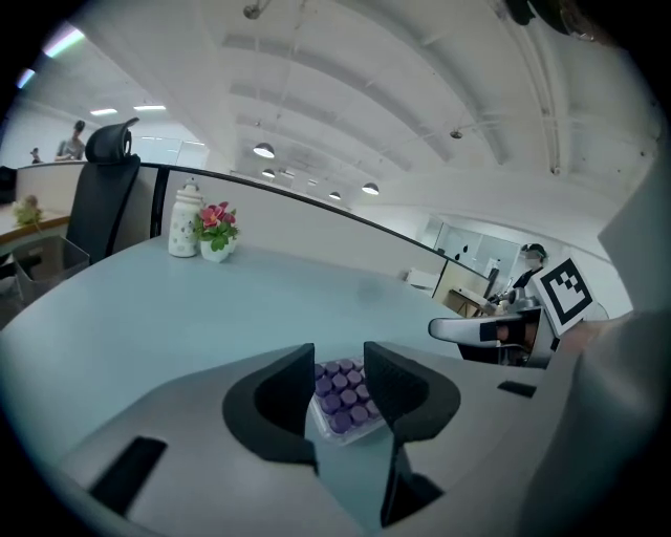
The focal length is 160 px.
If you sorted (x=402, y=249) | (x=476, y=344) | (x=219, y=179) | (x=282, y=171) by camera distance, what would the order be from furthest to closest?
(x=282, y=171)
(x=402, y=249)
(x=219, y=179)
(x=476, y=344)

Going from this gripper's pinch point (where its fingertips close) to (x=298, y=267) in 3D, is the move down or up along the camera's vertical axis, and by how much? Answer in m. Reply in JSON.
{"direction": "up", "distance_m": 0.048}

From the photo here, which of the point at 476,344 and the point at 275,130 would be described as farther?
the point at 275,130

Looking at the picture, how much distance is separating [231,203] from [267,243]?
0.213m

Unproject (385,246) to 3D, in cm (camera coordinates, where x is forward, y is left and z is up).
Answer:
(84.6, -26.9, 10.7)

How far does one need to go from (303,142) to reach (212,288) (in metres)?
5.332

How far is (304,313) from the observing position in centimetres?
31.6

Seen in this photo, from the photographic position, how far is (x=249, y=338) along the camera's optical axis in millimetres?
204

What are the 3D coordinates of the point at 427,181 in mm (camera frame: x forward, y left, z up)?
(3787, -2555, 2381)

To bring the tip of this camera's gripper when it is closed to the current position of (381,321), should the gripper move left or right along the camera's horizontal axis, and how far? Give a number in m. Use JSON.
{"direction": "right", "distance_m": 0.105}

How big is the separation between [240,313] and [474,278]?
2.178 metres

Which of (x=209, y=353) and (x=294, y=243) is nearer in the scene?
(x=209, y=353)

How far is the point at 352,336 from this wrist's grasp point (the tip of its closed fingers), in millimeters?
201

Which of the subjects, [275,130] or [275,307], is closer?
[275,307]

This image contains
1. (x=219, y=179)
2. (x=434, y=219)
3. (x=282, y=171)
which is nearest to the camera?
(x=219, y=179)

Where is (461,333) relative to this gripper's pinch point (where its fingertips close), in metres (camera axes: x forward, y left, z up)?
(0.020, -0.120, -0.015)

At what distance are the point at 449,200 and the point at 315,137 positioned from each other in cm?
405.4

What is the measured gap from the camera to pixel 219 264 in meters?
0.361

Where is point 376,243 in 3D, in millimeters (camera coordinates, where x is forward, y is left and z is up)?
(818, -215, 120)

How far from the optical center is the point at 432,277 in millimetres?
1049

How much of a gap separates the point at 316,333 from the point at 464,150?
15.045 ft

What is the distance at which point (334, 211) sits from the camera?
690 mm

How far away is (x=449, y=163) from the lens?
3.140 m

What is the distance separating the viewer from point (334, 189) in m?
6.095

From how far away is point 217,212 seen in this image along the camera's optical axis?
0.310 m

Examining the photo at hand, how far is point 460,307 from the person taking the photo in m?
1.268

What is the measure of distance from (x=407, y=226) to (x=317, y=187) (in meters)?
3.742
